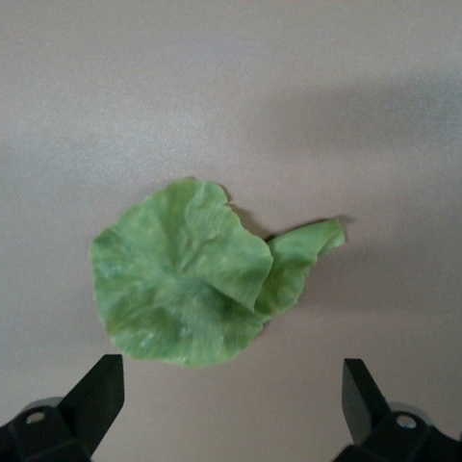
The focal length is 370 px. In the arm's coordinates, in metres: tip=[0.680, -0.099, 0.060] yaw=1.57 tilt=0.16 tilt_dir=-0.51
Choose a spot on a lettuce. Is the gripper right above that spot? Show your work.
Lettuce: at (194, 280)
Where the gripper would land: (246, 320)
Offset right in the picture ≈ -0.030 m
Offset up in the picture ≈ 0.023 m
Picture right, in the arm's axes = (cos(yaw), sin(yaw)) = (cos(1.57), sin(1.57)) = (0.001, 1.000)
Picture up, in the arm's axes = (-sin(yaw), cos(yaw)) = (-1.000, 0.001)
Move = offset right × picture right + offset up × picture up = -0.030 × (0.001, 1.000) + 0.023 × (-1.000, 0.001) = (-0.023, -0.030) m
New position = tip + move = (0.680, -0.099) + (-0.023, -0.030) = (0.657, -0.129) m
Distance to move = √((-0.023)² + (-0.030)²) = 0.038 m
Lined up (within 0.02 m)? 0.038 ≥ 0.02, so no
